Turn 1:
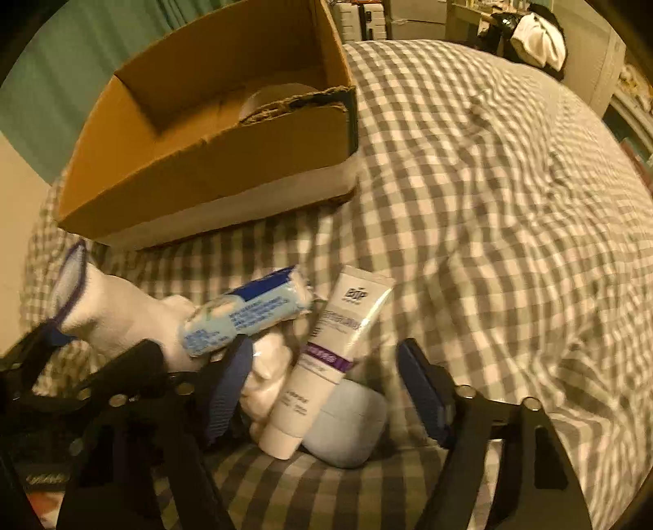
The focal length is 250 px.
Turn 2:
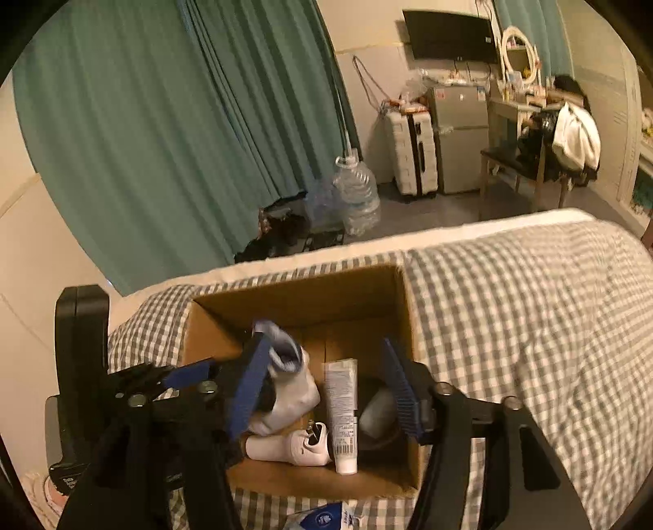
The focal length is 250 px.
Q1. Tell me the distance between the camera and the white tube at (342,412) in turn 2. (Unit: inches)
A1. 8.7

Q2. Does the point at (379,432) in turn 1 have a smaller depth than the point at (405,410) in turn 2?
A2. No

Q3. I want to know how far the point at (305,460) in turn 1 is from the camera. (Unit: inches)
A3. 4.3

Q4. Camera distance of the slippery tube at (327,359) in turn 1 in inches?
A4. 4.5

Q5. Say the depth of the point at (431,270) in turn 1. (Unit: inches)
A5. 5.4

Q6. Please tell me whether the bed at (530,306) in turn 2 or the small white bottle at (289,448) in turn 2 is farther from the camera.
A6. bed

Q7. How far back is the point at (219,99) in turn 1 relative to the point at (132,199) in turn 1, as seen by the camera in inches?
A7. 4.5

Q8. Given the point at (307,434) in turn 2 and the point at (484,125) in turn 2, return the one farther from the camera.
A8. point at (484,125) in turn 2

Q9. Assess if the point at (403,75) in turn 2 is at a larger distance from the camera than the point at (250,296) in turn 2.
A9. Yes

